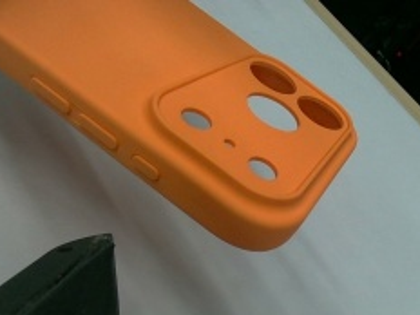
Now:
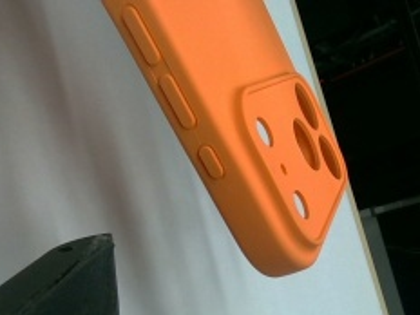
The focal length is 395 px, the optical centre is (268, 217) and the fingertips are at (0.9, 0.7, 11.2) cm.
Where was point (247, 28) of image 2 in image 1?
[173, 40]
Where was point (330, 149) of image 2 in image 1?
[321, 104]
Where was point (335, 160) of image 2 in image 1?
[333, 112]
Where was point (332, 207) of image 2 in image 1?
[326, 158]
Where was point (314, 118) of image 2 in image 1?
[289, 84]
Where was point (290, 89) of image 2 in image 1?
[242, 70]
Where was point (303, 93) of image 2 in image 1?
[267, 67]
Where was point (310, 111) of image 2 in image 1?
[281, 80]
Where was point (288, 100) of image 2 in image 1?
[239, 81]
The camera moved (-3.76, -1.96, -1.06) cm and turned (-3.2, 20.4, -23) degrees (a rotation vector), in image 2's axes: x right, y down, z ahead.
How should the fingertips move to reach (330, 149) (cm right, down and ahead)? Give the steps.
In image 1: (321, 104)
Lens distortion: small
Corrected for the turn = (321, 104) rotated by (3.2, -20.4, 23) degrees = (228, 83)
Shift in x = 228 − 330 = -102 px
Pixels from centre = 228 − 268 = -40 px
Depth = (focal length × move right − pixels from centre × move ahead) / shift = (395 × (-3.76) − (-40) × (-1.06)) / (-102) = (-1485.2 − 42.4) / (-102) = -1527.6 / (-102) = 15.0 cm
Right of the camera = (x − centre x) × depth / focal length = (330 − 268) × 15.0 / 395 = 2.4 cm
Down from the camera = (y − centre y) × depth / focal length = (149 − 217) × 15.0 / 395 = -2.6 cm
From the fingertips = (right, down, depth) − fingertips = (2.4, -2.6, 15.0) − (0.9, 0.7, 11.2) = (1.5, -3.3, 3.8) cm
Would the fingertips close on that exact spot? no
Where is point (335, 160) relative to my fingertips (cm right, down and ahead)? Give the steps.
In image 1: (333, 112)
Lens distortion: small
Corrected for the turn = (333, 112) rotated by (3.2, -20.4, 23) degrees = (235, 96)
Shift in x = 235 − 335 = -100 px
Pixels from centre = 235 − 268 = -33 px
Depth = (focal length × move right − pixels from centre × move ahead) / shift = (395 × (-3.76) − (-33) × (-1.06)) / (-100) = (-1485.2 − 34.98) / (-100) = -1520.18 / (-100) = 15.2 cm
Right of the camera = (x − centre x) × depth / focal length = (335 − 268) × 15.2 / 395 = 2.6 cm
Down from the camera = (y − centre y) × depth / focal length = (160 − 217) × 15.2 / 395 = -2.2 cm
From the fingertips = (right, down, depth) − fingertips = (2.6, -2.2, 15.2) − (0.9, 0.7, 11.2) = (1.7, -2.9, 4.0) cm
Would the fingertips close on that exact spot? no
